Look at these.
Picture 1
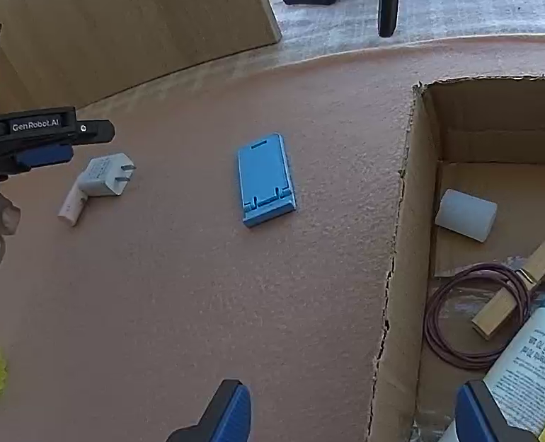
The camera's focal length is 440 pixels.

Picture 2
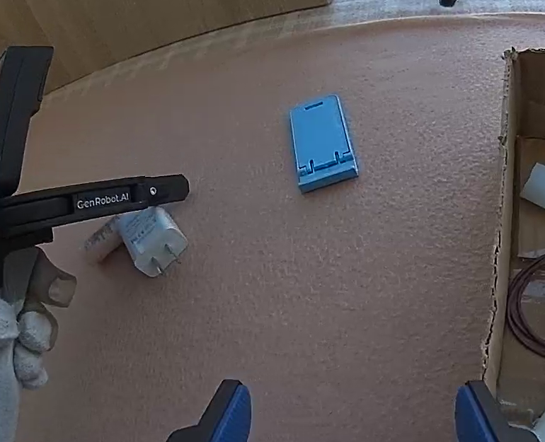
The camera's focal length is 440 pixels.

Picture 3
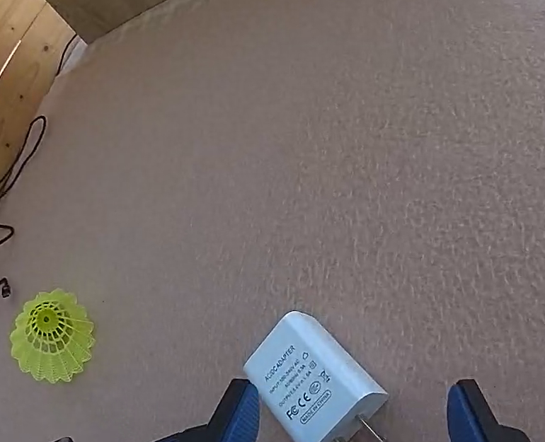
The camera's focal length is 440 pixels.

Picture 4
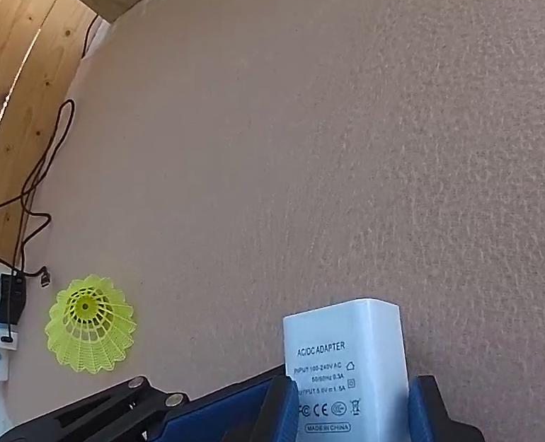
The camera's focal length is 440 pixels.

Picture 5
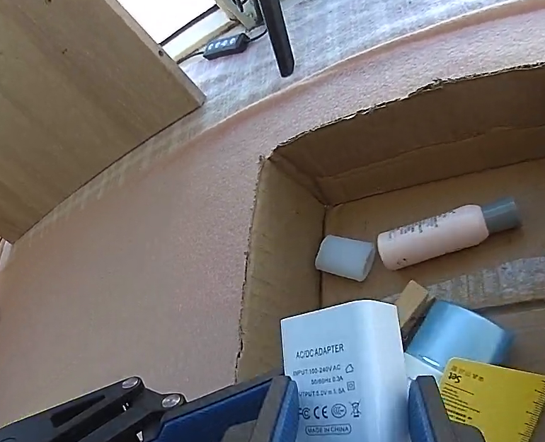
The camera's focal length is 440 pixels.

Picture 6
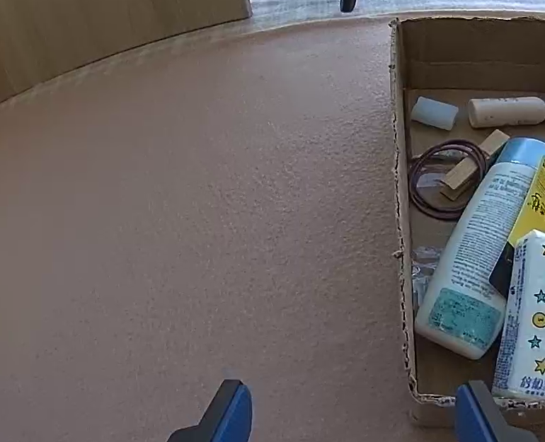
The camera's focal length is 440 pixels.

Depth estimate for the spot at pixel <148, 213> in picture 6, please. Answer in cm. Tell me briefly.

Roughly 32.0 centimeters.

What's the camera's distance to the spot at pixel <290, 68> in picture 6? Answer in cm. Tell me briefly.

That's 37.9 centimeters.

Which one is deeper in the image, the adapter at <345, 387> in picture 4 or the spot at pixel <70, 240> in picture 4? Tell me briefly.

Probably the spot at pixel <70, 240> in picture 4.

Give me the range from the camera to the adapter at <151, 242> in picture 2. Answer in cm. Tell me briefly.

About 27.5 centimeters from the camera.

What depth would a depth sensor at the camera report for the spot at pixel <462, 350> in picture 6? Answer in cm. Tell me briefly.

I'd say 17.5 centimeters.

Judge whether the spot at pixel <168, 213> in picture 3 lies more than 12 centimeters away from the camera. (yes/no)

Yes.

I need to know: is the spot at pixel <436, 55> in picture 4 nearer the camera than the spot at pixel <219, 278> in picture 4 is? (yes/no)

Yes.

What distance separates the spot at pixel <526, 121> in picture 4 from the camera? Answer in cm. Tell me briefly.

I'd estimate 13.1 centimeters.

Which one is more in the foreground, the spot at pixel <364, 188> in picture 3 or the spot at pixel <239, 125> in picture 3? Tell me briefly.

The spot at pixel <364, 188> in picture 3, I think.

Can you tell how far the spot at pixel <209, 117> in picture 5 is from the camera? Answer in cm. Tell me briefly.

Looks like 43.5 centimeters.

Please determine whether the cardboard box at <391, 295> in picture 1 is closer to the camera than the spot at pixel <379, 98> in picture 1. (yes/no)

Yes.

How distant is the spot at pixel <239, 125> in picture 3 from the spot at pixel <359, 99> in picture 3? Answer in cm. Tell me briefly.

Close to 7.9 centimeters.

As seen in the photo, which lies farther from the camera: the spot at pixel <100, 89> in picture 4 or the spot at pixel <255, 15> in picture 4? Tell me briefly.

I'd go with the spot at pixel <100, 89> in picture 4.

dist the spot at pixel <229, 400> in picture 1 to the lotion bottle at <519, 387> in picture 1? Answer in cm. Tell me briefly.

Around 11.8 centimeters.

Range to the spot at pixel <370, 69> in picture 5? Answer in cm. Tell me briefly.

It's 31.6 centimeters away.

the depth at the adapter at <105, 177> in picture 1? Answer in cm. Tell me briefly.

37.4 centimeters.

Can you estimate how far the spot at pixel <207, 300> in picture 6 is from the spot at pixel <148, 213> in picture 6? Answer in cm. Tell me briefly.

I'd say 9.6 centimeters.

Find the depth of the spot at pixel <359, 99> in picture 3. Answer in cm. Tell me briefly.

The camera is 21.4 centimeters from the spot at pixel <359, 99> in picture 3.

